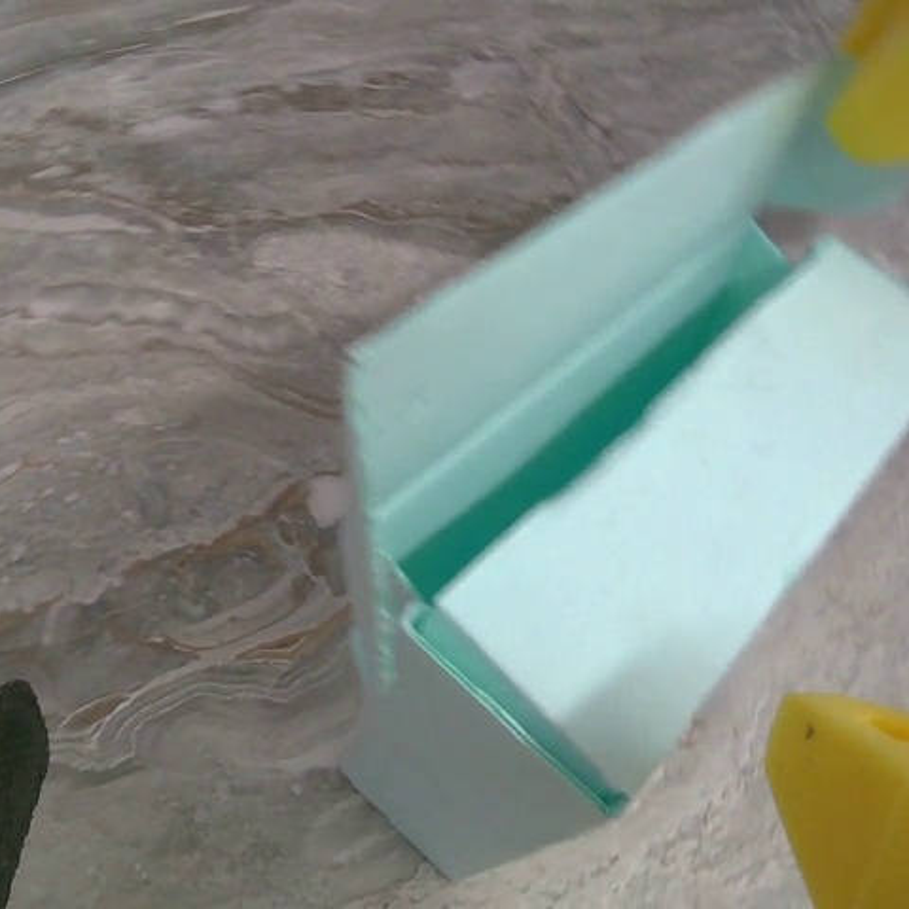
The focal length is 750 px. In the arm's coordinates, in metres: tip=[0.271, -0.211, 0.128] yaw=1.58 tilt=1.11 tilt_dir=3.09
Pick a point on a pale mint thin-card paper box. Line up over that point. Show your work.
Pale mint thin-card paper box: at (523, 468)
Going straight down, the gripper lands at: (344, 877)
Error right in the image ≈ 0.032 m
Error up in the image ≈ 0.068 m
Image right, in the arm's axes = (cos(yaw), sin(yaw)) = (cos(1.58), sin(1.58)) = (-0.009, 1.000)
Image up, in the arm's axes = (-sin(yaw), cos(yaw)) = (-1.000, -0.009)
Move = error right × image right + error up × image up = 0.032 × (-0.009, 1.000) + 0.068 × (-1.000, -0.009) = (-0.068, 0.031) m
Target = tip + move = (0.271, -0.211) + (-0.068, 0.031) = (0.203, -0.180) m
Distance to move = √((-0.068)² + 0.031²) = 0.075 m
Lined up before moving (within 0.02 m)? 0.075 ≥ 0.02, so no
